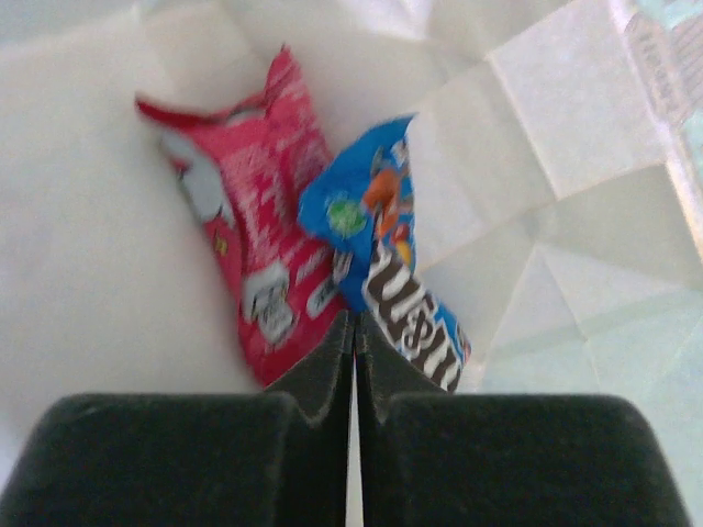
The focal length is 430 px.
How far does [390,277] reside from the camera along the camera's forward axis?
176 mm

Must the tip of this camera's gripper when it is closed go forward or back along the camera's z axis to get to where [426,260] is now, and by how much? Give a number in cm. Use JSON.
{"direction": "forward", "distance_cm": 7.9}

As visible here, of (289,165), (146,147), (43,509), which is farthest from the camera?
(289,165)

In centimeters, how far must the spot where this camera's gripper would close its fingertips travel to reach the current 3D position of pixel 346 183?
5.2

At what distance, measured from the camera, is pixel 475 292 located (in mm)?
255

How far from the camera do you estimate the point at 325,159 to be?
0.592 ft

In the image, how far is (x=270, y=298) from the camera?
148 millimetres

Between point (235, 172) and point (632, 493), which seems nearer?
point (632, 493)

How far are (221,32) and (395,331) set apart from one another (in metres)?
0.13

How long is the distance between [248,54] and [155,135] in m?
0.06

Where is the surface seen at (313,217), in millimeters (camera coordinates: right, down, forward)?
(-17, -19, 162)

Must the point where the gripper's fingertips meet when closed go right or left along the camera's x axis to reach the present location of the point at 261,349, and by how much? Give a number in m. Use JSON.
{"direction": "left", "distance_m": 0.031}

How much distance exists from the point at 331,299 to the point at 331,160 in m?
0.06

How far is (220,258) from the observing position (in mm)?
138

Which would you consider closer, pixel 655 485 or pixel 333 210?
pixel 655 485

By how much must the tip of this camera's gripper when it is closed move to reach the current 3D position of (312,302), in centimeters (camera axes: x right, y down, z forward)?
(-1.6, -0.4, 1.2)

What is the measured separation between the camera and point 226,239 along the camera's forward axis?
14.0 cm

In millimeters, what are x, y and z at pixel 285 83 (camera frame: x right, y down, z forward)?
(-29, -73, 168)

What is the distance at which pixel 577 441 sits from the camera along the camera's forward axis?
0.03 m

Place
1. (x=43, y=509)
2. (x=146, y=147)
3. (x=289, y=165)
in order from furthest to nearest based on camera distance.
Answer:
(x=289, y=165)
(x=146, y=147)
(x=43, y=509)

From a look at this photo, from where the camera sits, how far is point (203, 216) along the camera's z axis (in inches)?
5.36

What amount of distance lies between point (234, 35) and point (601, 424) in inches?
6.78

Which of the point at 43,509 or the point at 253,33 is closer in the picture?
the point at 43,509

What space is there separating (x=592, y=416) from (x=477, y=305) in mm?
227

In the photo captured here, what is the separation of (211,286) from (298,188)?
0.175ft

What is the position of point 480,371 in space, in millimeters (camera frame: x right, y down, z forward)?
(70, 59, 248)

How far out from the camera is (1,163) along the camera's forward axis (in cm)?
9.9
